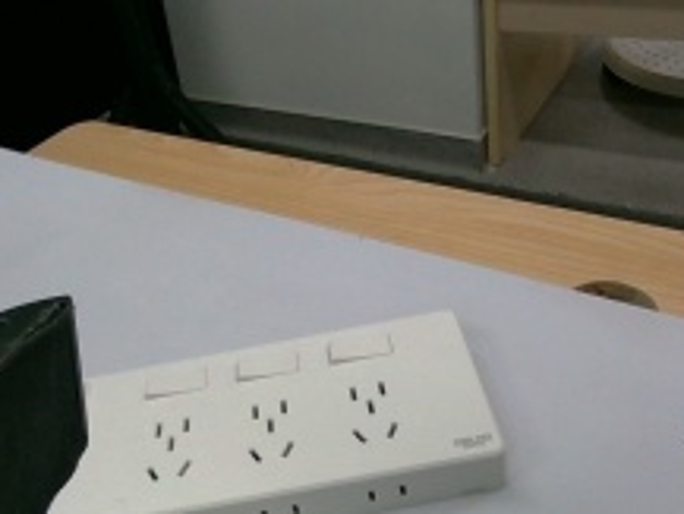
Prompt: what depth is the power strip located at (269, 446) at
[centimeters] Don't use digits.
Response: twenty-eight centimetres

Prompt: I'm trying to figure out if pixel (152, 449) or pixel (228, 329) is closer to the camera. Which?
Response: pixel (152, 449)

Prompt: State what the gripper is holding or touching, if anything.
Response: It doesn't appear to be holding anything, though its dark tip overlaps the left end of the white power strip in view, so contact is unclear.

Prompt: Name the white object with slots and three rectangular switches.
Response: A power strip

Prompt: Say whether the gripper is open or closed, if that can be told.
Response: It can't be told, because only one dark finger-like part is visible at the left edge.

